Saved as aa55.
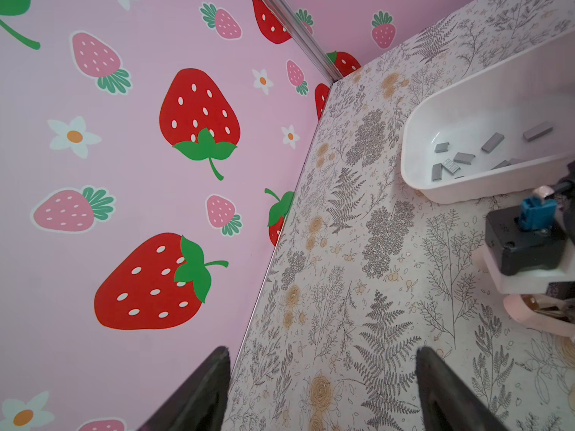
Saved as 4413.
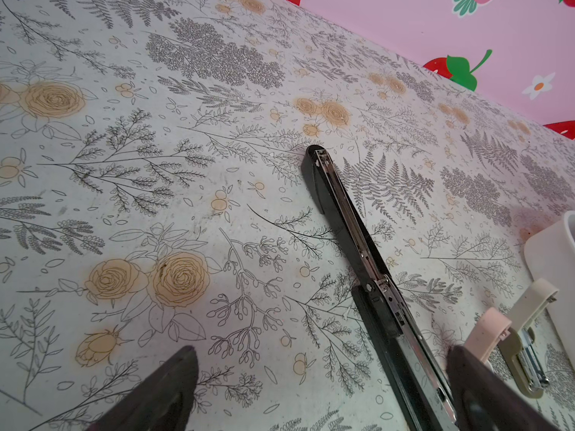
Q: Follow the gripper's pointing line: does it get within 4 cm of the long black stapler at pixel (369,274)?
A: no
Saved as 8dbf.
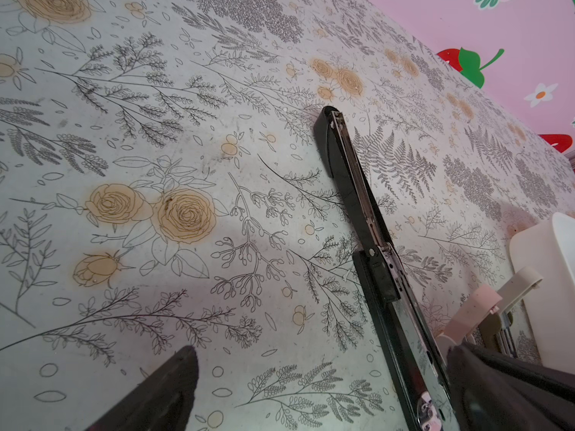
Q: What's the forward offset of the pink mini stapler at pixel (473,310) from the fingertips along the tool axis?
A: Looks like 9.5 cm.
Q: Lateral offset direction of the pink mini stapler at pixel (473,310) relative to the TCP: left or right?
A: The pink mini stapler at pixel (473,310)? right.
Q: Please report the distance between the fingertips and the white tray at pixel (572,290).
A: It's 34.9 cm.
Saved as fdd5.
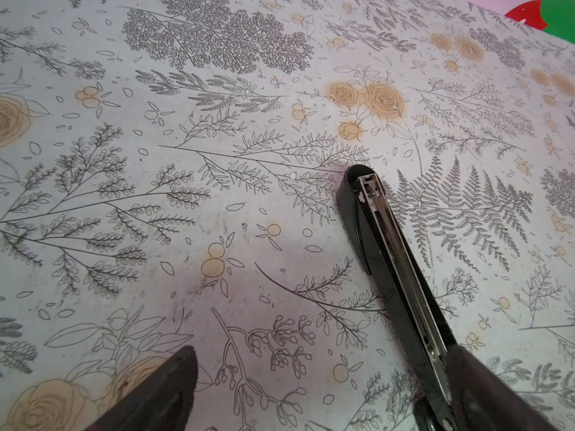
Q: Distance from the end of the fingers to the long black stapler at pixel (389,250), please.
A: roughly 7.8 cm
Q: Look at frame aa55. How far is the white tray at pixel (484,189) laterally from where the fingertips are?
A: Close to 20.2 cm right.
